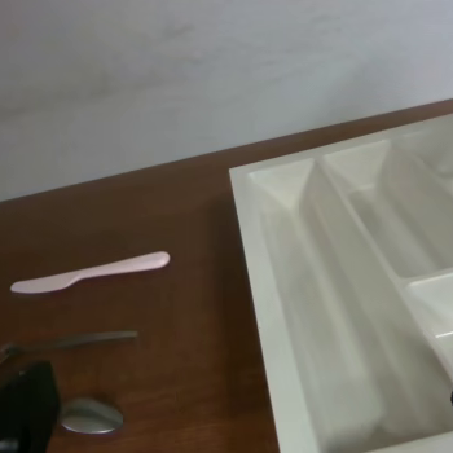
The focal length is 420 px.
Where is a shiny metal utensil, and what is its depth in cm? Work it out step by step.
Pixel: (89, 417)
Edges: (91, 399), (91, 432)
Size in pixels = 432 - 399 = 33 px
True size ≈ 2.2 cm
Distance from the camera = focal length * true size / size in pixels = 420 * 2.2 / 33 = 28.0 cm
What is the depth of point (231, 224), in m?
0.447
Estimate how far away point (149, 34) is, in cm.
52.3
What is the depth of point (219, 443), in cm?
25.5
